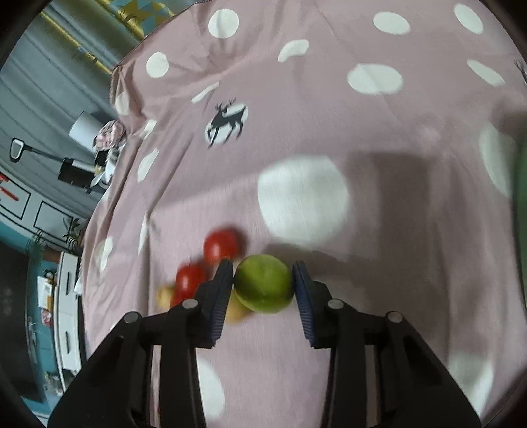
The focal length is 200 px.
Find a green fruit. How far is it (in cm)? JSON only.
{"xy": [264, 283], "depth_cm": 9.9}
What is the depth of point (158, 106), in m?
0.391
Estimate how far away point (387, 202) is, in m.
0.108
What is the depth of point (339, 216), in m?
0.126
